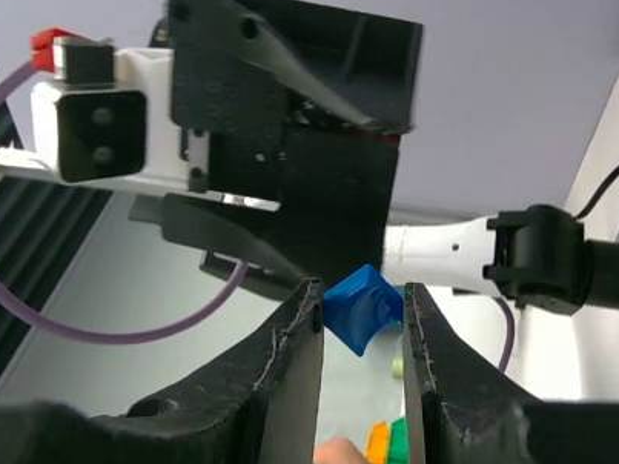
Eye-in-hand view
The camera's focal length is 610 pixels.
If I'm looking through this camera, how far away is the spot at <203, 131>?
A. 188 millimetres
B. 276 millimetres
Answer:
B
Guess how far the spot at <478, 152> is from the lens.
A. 1363 millimetres
B. 842 millimetres
Answer:
B
Give me the depth of the spot at <180, 291>.
A. 25556 millimetres
B. 13217 millimetres
C. 3536 millimetres
D. 6836 millimetres
Answer:
C
Are the camera and the spot at <466, 374> separated by more than 100 millimetres?
A. Yes
B. No
Answer:
B
For this image, determine the depth of the spot at <11, 202>.
A. 11063 millimetres
B. 7568 millimetres
C. 5177 millimetres
D. 3542 millimetres
Answer:
D
How far is the spot at <203, 131> located from the spot at <106, 278>?
A. 3699 millimetres
B. 5746 millimetres
Answer:
A
